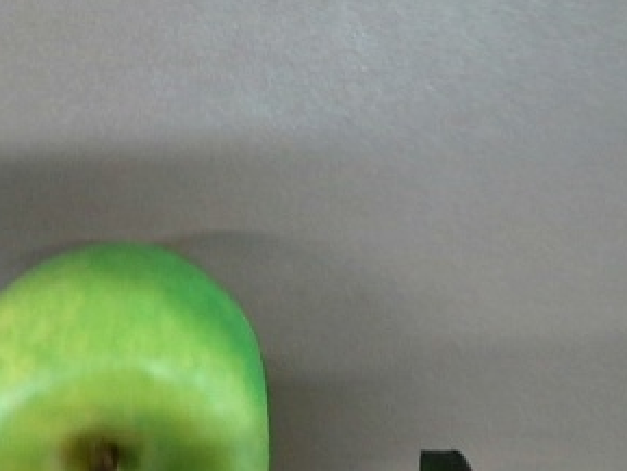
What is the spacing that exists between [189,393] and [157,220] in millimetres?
70

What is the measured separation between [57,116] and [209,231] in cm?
5.4

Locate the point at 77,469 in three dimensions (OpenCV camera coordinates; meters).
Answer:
(-0.051, 0.050, 0.179)

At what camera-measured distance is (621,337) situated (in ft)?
0.839

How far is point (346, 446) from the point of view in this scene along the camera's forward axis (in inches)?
9.91

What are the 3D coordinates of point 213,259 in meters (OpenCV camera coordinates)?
(-0.029, 0.007, 0.239)

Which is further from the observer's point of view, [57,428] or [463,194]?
[463,194]

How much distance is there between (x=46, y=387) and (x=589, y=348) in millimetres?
158

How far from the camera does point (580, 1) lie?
239 mm

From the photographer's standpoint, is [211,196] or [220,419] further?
[211,196]

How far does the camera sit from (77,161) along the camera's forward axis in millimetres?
230

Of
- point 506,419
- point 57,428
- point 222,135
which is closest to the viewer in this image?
point 57,428

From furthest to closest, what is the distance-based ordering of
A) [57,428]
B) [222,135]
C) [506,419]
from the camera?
[506,419] > [222,135] > [57,428]

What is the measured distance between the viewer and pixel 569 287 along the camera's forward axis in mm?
252

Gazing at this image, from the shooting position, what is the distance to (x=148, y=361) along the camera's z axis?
0.177 meters

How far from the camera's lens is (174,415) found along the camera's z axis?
17.9 cm

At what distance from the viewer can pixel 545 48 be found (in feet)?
0.787

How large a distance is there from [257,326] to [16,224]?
0.244ft

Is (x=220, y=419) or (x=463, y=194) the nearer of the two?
(x=220, y=419)

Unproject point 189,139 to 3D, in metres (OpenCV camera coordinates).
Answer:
(-0.035, -0.027, 0.233)

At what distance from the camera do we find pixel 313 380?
0.248 metres

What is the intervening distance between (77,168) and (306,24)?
0.076m
